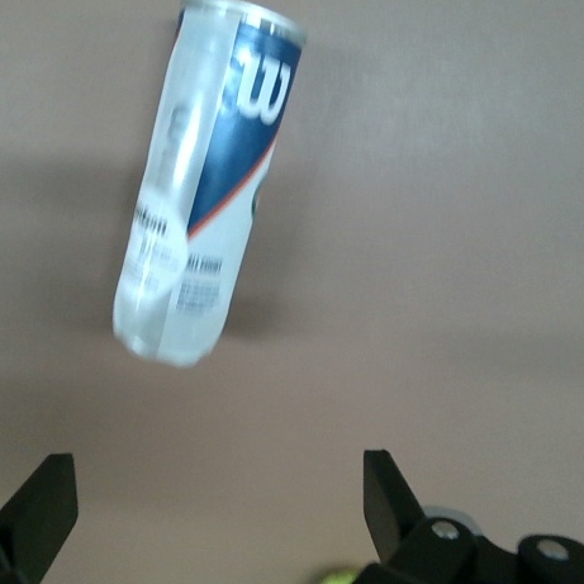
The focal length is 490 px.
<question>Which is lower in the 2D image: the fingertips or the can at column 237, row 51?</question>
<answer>the fingertips</answer>
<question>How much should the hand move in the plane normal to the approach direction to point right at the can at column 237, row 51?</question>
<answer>right: 0.4 centimetres, then up: 16.4 centimetres</answer>
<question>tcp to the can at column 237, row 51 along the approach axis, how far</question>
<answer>9.8 centimetres</answer>
